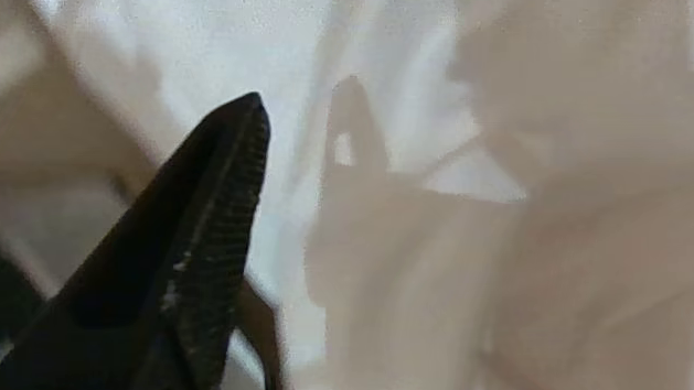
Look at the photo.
From the camera, the spot at (1, 95) is more distant than the spot at (299, 67) by 74.6 cm.
The spot at (290, 110) and the spot at (46, 155) differ in depth, and the closer of them is the spot at (290, 110).
The vector from the spot at (11, 11) to the spot at (1, 95) has a length of 13.0 cm.
Between the spot at (202, 32) and the spot at (11, 11), the greater distance from the camera belongs to the spot at (11, 11).
Seen from the camera, the spot at (203, 8) lies at a depth of 38.4 cm.
The straight-line distance between the spot at (290, 110) and the spot at (203, 8) is 7.9 cm.
